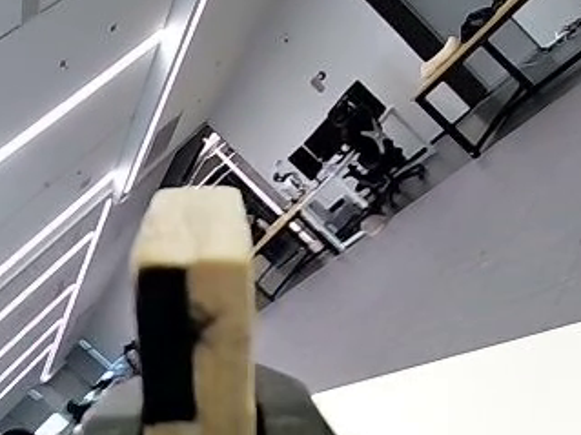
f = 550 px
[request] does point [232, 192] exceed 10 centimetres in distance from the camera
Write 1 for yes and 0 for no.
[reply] 0
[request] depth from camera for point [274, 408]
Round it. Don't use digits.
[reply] seven centimetres
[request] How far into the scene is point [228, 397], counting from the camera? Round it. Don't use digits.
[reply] six centimetres
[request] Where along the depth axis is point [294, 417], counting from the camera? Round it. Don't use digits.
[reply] seven centimetres
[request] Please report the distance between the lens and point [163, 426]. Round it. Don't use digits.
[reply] six centimetres
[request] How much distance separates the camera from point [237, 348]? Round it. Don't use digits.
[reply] six centimetres
